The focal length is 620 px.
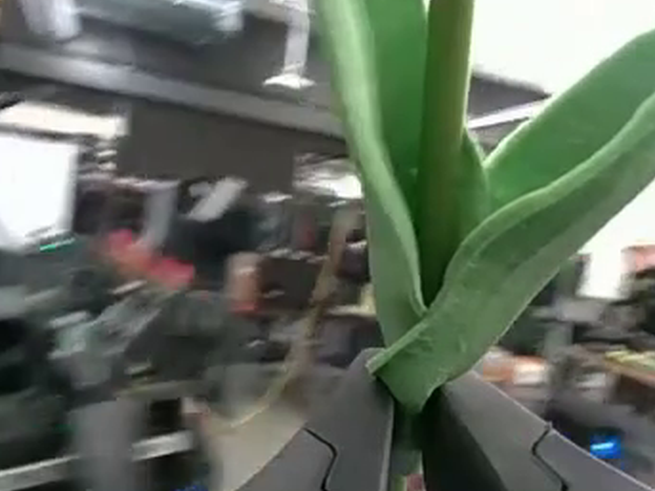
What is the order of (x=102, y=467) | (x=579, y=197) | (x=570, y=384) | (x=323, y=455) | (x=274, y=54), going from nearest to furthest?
(x=323, y=455) → (x=579, y=197) → (x=102, y=467) → (x=570, y=384) → (x=274, y=54)

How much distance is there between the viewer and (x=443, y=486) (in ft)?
0.268

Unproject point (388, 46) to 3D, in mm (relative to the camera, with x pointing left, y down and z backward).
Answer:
(-10, -32, -102)

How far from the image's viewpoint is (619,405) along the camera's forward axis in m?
3.449

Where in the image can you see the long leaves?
[591, 186]

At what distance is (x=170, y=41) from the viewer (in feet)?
14.563

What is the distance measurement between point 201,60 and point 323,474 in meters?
4.741

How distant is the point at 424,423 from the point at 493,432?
22 millimetres

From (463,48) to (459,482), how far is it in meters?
0.064

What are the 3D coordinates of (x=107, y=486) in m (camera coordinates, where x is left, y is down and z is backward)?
(0.093, 0.103, -0.263)

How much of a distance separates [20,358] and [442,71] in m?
0.271

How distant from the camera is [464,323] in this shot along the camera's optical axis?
0.094 m

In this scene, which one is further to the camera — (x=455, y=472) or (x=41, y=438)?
(x=41, y=438)

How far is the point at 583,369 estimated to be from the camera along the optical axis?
3.840m

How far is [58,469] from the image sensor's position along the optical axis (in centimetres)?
28.3

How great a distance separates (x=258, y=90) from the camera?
15.464 feet

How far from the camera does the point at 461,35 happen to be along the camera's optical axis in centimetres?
9.6

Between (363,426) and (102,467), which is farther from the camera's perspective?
(102,467)
